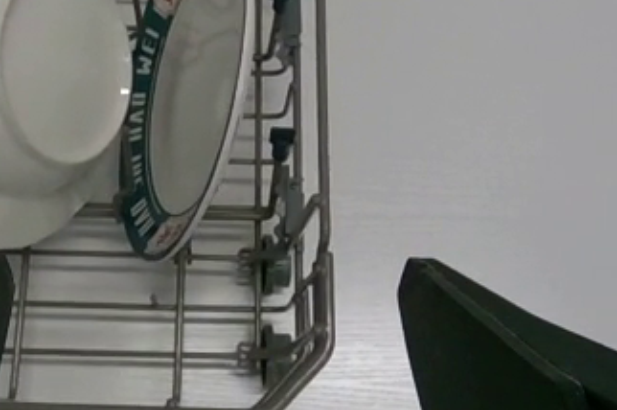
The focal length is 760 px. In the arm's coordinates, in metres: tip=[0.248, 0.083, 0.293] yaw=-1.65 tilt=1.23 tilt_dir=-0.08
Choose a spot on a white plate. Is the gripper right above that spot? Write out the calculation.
White plate: pixel (194, 39)
Going straight down, the gripper lands at: (208, 396)
Gap right in the image ≈ -0.006 m
Gap up in the image ≈ 0.173 m
Image right, in the arm's axes = (cos(yaw), sin(yaw)) = (cos(-1.65), sin(-1.65)) = (-0.079, -0.997)
Image up, in the arm's axes = (-sin(yaw), cos(yaw)) = (0.997, -0.079)
Move = gap right × image right + gap up × image up = -0.006 × (-0.079, -0.997) + 0.173 × (0.997, -0.079) = (0.173, -0.008) m
Goal = tip + move = (0.248, 0.083) + (0.173, -0.008) = (0.421, 0.075) m
Distance to move = √(0.173² + (-0.008)²) = 0.173 m
Lined up (within 0.02 m)? 0.173 ≥ 0.02, so no
